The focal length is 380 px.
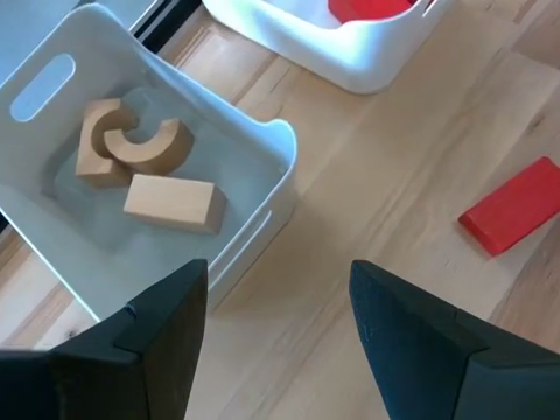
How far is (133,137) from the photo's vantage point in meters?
0.298

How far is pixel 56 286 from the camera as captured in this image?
27.7cm

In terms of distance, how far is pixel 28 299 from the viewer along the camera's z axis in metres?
0.277

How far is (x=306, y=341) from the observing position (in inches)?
9.50

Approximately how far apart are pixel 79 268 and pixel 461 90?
0.928 feet

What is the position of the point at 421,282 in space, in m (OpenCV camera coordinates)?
(0.088, 0.046, 0.242)

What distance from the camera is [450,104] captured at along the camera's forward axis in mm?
274

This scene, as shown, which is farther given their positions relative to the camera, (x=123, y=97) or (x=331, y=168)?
(x=123, y=97)

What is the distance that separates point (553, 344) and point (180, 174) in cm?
26.1

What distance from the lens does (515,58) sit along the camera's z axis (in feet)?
0.910

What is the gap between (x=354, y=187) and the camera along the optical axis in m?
0.267

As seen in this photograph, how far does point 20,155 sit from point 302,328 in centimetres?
24.1

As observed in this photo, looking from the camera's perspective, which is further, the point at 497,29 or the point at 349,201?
the point at 497,29

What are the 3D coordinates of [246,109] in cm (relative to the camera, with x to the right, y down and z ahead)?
(-2.7, -8.0, 29.8)

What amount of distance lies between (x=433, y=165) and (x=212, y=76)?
0.185 metres

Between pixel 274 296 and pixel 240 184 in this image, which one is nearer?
pixel 274 296

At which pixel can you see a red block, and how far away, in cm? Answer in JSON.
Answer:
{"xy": [522, 204], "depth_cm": 23.3}

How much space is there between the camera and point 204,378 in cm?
24.3
